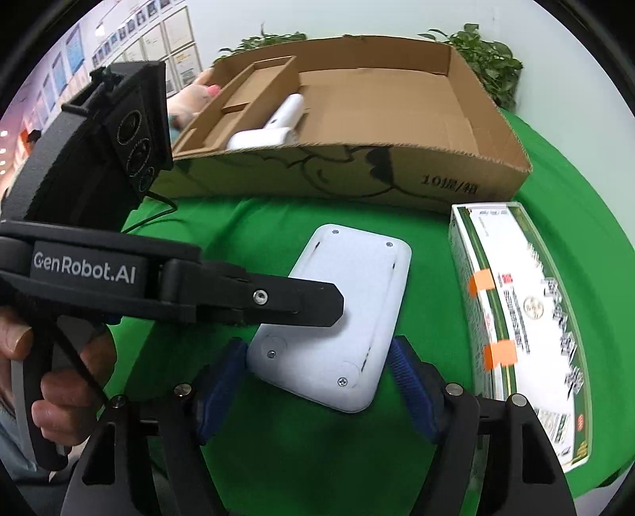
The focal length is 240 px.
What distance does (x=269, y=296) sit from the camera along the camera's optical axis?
8.0cm

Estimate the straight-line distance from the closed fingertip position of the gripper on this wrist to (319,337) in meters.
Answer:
0.014

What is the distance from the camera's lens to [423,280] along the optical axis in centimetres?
15.3

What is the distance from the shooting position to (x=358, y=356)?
108 mm

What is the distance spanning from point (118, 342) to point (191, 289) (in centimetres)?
18.9

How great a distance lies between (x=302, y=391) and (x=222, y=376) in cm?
4.2

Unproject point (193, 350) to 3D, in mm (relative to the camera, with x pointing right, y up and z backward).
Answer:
(-86, -58, -151)

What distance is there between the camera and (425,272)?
0.156 meters

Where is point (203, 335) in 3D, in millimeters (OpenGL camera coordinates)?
(-80, -47, -156)

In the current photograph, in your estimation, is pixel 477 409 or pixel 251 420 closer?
pixel 477 409

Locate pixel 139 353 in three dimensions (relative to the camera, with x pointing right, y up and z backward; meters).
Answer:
(-0.146, -0.070, -0.154)

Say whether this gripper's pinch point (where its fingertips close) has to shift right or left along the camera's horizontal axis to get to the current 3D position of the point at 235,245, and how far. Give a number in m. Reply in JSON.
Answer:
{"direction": "left", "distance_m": 0.067}

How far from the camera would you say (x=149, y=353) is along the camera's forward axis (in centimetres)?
15.3

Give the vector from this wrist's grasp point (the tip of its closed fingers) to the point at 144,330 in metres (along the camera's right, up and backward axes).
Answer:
(-0.146, -0.016, -0.035)

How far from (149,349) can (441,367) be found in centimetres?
21.1

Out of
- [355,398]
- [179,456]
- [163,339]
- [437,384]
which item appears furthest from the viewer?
[163,339]

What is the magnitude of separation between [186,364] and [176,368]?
0.034 ft

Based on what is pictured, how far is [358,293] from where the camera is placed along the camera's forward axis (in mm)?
125

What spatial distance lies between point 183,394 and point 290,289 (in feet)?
0.179

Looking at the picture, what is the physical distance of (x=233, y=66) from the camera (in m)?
0.331

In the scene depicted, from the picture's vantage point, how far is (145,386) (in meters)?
0.138

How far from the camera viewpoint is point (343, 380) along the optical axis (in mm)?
105

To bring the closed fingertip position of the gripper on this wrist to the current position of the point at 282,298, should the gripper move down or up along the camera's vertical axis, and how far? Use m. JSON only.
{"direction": "up", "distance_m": 0.026}

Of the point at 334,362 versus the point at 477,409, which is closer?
the point at 477,409

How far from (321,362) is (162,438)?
7.8cm

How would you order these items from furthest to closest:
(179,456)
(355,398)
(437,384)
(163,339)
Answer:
1. (163,339)
2. (355,398)
3. (437,384)
4. (179,456)

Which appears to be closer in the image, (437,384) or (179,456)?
(179,456)
